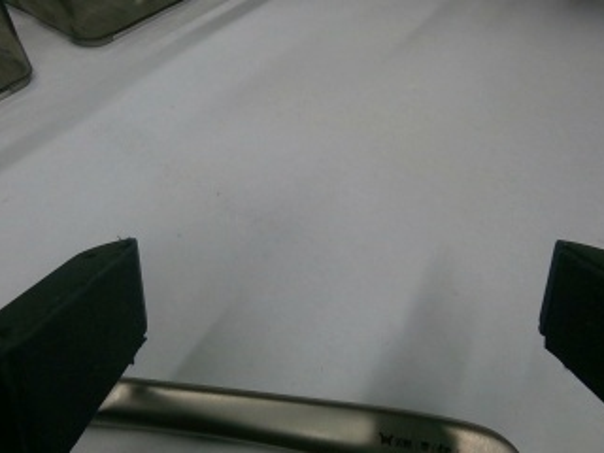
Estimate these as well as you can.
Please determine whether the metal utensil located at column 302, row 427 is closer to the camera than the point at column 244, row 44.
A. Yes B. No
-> A. Yes
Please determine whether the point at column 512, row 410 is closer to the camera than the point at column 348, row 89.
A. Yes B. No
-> A. Yes
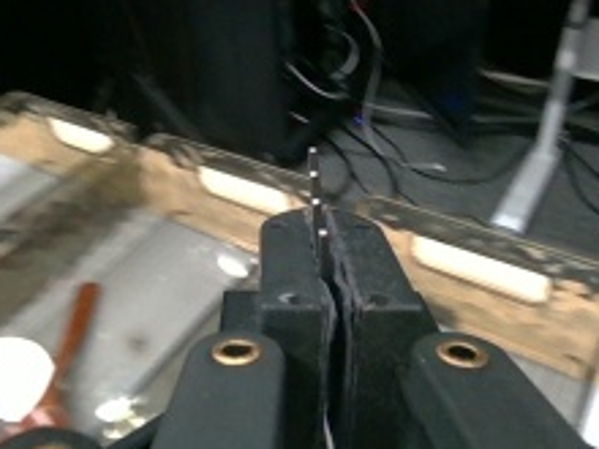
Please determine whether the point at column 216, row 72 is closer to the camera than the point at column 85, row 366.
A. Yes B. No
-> B. No
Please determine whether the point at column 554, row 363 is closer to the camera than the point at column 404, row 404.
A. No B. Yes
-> A. No
